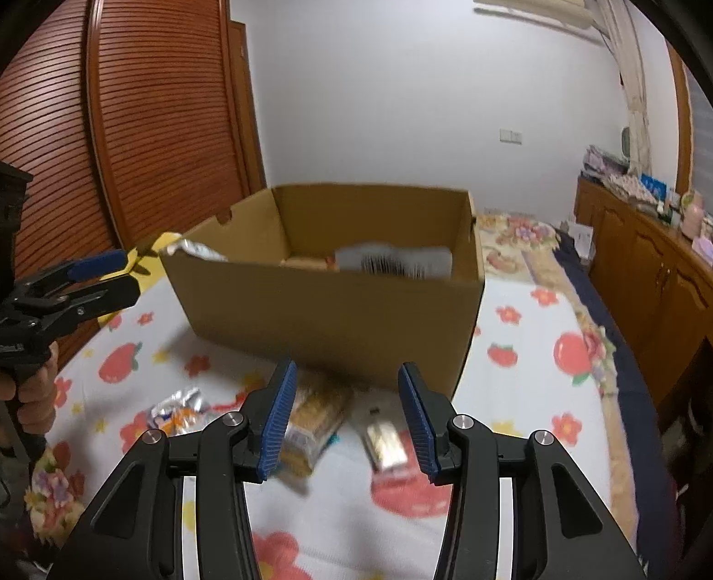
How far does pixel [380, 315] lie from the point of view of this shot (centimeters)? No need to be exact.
19cm
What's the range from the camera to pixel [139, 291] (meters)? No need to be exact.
0.12m
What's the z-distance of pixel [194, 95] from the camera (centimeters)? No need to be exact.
78cm
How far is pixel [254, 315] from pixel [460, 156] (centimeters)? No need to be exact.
199cm
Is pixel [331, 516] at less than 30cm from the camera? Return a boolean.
true
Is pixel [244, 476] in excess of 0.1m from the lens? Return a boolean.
false
